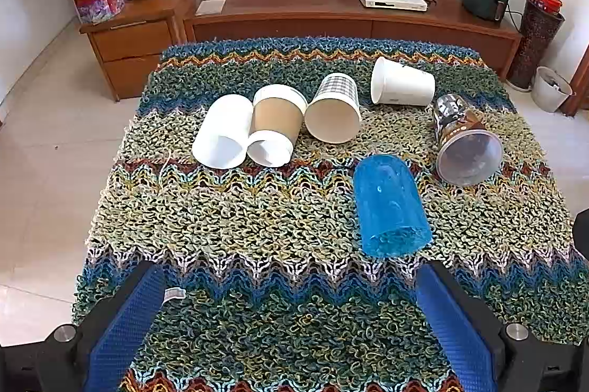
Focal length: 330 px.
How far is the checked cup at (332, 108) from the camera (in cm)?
40.8
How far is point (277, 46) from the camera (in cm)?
58.4
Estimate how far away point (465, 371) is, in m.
0.068
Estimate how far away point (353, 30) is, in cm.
127.5
